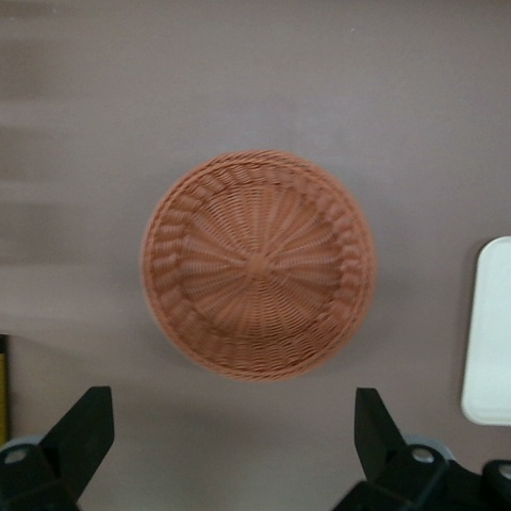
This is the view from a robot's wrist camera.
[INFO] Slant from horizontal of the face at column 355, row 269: 56°
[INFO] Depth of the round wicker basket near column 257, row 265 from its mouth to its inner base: 4.9 centimetres
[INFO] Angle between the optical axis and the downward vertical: 9°
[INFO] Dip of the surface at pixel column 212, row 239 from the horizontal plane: 1°
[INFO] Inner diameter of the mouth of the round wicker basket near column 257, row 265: 27.3 centimetres
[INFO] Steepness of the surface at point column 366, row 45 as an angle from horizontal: 0°
